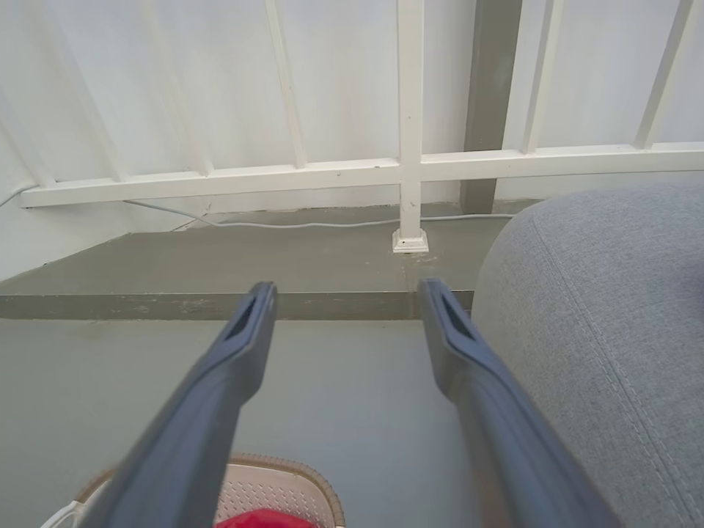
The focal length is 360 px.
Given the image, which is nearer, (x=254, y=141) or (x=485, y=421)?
(x=485, y=421)

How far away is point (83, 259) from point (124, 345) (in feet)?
0.964

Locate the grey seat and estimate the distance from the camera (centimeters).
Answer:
[607, 322], 24.5 centimeters

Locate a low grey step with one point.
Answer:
(196, 270)

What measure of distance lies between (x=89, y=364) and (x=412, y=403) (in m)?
0.623

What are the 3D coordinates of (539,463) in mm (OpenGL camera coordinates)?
(31, -33, -59)

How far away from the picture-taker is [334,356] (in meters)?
0.639

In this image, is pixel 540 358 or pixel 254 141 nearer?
pixel 540 358

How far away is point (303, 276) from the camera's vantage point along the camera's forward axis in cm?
71.0

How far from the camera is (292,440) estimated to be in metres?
0.526

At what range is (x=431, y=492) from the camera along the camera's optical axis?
0.457 metres

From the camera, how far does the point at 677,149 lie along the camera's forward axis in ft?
1.946

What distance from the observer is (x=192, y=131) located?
0.652 m

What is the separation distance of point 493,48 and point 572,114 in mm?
256

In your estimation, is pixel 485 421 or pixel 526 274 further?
pixel 526 274

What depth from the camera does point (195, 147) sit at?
0.669 metres

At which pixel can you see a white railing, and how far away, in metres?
(408, 162), 0.643 metres

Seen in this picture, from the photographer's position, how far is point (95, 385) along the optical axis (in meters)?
0.633

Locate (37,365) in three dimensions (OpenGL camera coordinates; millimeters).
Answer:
(-640, -208, -679)

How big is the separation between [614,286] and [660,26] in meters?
0.762
